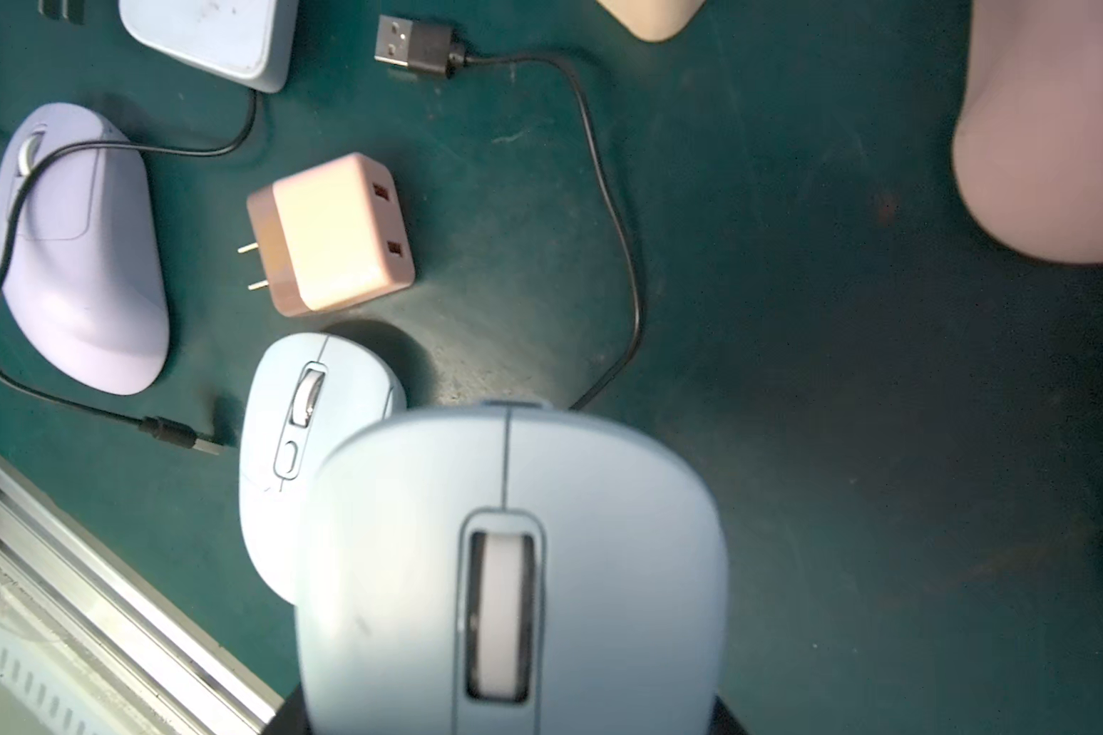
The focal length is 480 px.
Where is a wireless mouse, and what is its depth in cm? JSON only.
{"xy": [511, 586], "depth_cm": 6.3}
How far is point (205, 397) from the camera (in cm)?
21.6
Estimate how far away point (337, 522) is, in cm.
6.8
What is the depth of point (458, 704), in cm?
6.4
